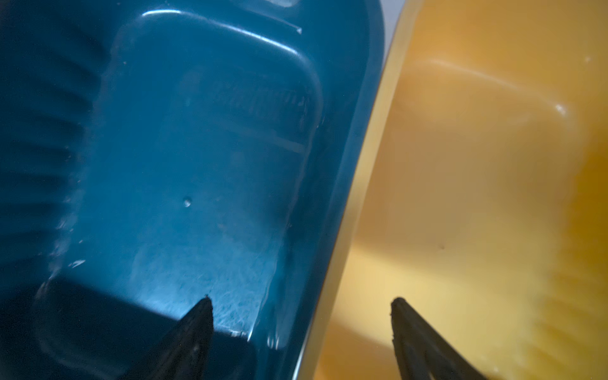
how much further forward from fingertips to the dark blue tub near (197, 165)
About 6.5 cm.
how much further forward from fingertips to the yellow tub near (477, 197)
About 5.9 cm.
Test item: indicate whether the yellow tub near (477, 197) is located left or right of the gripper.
Right, no doubt.
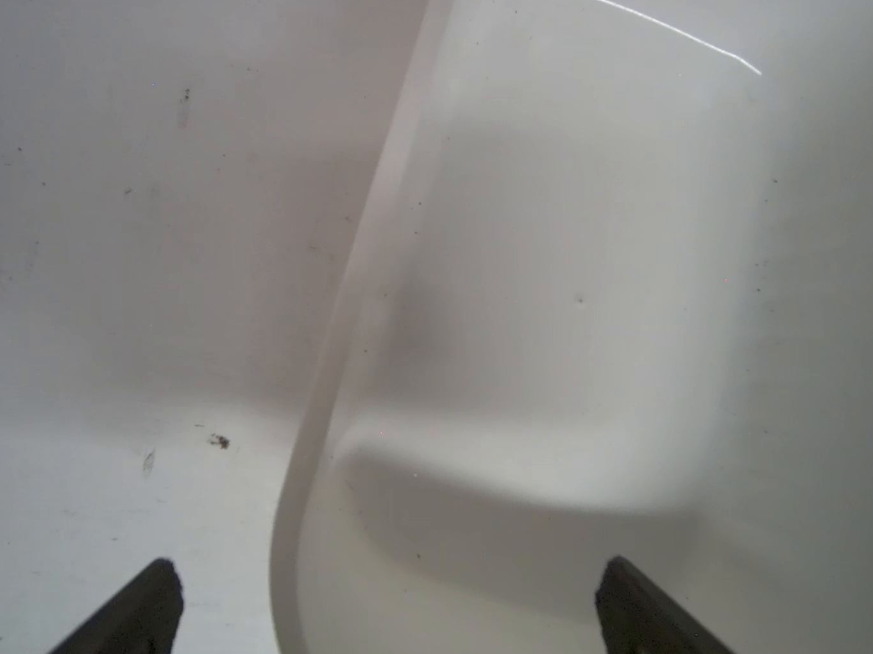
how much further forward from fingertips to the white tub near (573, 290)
About 8.5 cm.
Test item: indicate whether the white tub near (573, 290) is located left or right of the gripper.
Right, no doubt.
